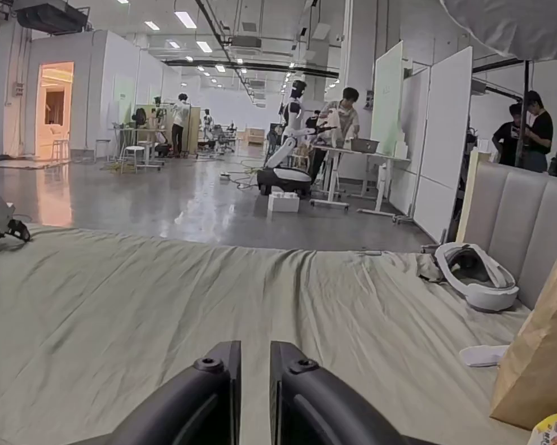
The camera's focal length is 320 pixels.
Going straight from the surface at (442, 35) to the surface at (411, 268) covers 23.8 ft.
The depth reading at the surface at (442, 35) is 19.0 ft.
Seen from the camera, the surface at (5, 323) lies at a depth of 1.4 ft.
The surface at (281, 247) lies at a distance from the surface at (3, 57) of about 24.6 ft.
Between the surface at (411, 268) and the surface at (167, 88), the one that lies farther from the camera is the surface at (167, 88).
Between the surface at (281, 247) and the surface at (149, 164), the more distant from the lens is the surface at (149, 164).
